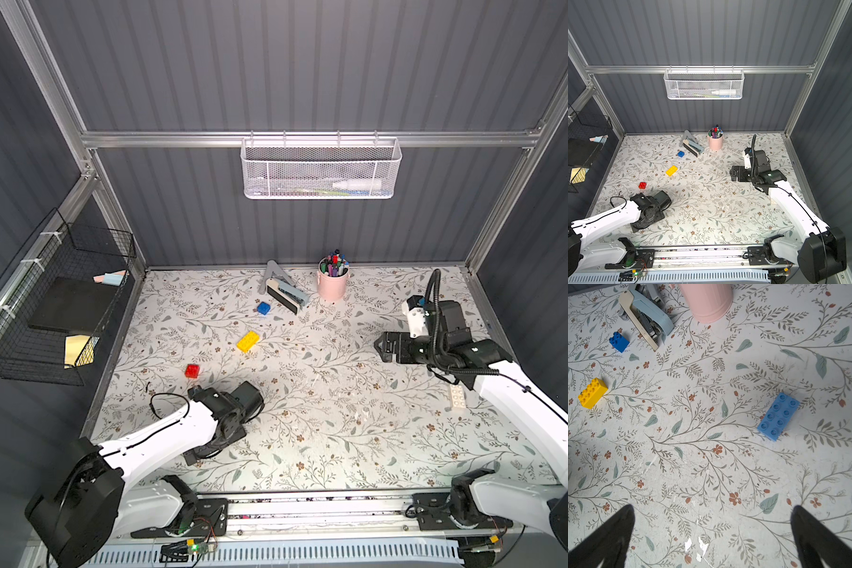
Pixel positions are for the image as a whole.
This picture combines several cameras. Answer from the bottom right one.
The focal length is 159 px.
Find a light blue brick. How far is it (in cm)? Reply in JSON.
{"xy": [779, 417], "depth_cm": 23.5}
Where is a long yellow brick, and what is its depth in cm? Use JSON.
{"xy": [592, 393], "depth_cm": 36.4}
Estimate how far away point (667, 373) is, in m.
0.336
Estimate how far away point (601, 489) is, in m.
0.326
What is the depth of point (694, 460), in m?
0.280
